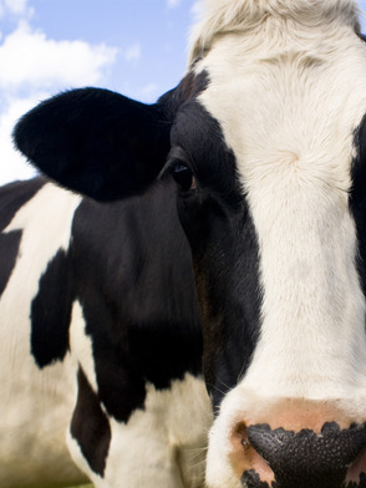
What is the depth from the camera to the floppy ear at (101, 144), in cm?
76.0
